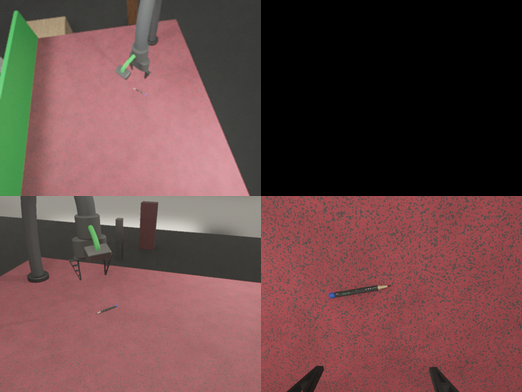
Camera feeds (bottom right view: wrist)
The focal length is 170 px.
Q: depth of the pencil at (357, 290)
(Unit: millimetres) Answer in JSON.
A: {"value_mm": 233}
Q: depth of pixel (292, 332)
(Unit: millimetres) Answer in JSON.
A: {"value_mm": 260}
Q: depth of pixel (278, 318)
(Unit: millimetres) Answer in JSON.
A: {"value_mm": 253}
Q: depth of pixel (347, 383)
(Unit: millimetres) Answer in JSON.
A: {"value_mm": 289}
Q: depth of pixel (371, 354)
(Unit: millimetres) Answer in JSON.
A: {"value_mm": 271}
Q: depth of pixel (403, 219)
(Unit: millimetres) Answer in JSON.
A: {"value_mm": 214}
